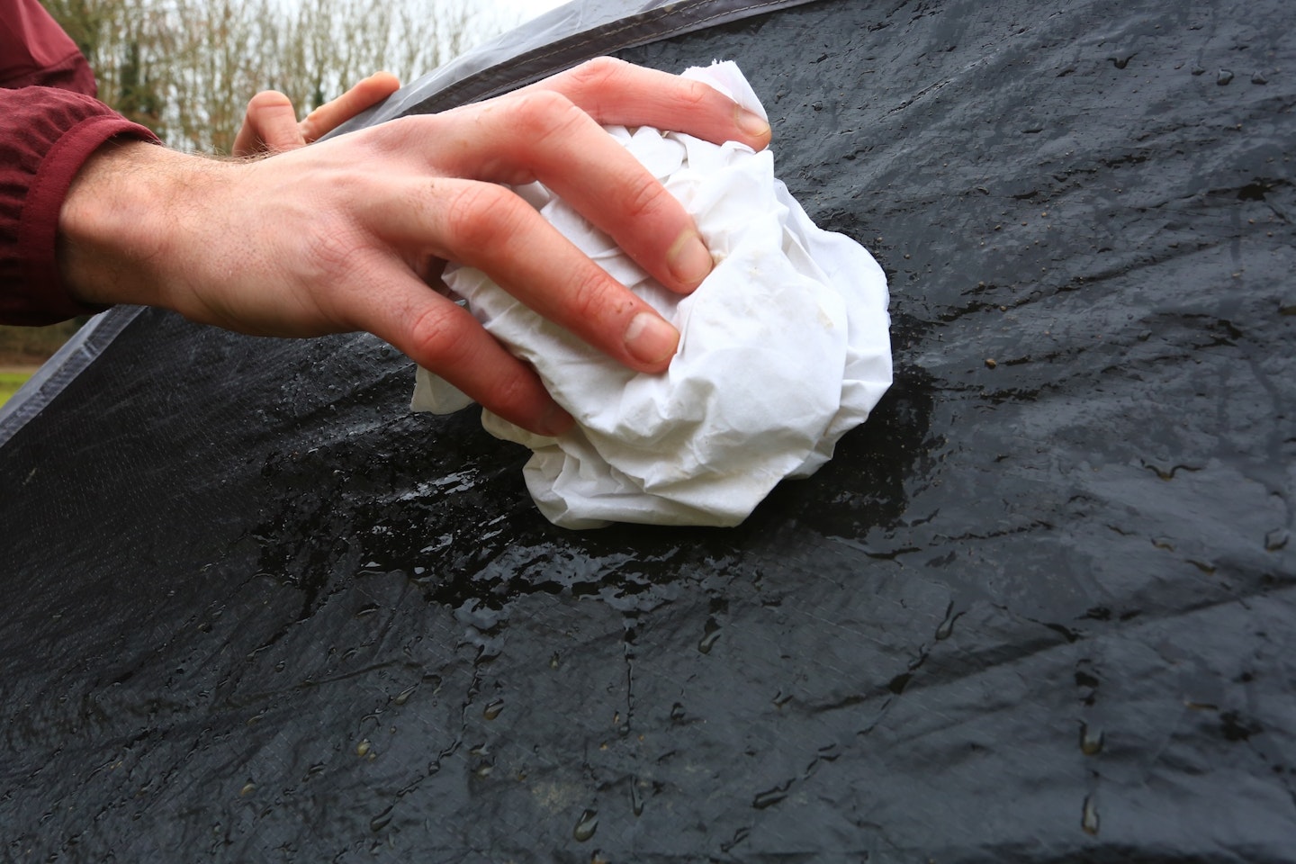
- pixel (1252, 183) z distance from camera (cm): 27.4
- estimated depth of the crumpled white cloth seen at (727, 357) (cm): 25.6
- which farther pixel (921, 40) vs pixel (708, 670): pixel (921, 40)
- estimated 3D distance, the crumpled white cloth seen at (727, 357) to pixel (527, 713) (cm): 11.0
- depth reading for pixel (527, 713) (cm): 25.6
- pixel (708, 670) to pixel (921, 40) straight line (cm): 26.5
